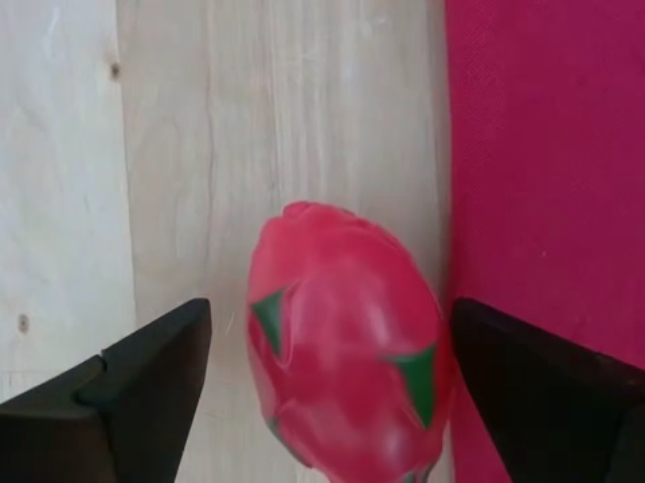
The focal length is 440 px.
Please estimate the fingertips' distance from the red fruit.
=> About 2.2 centimetres from the red fruit.
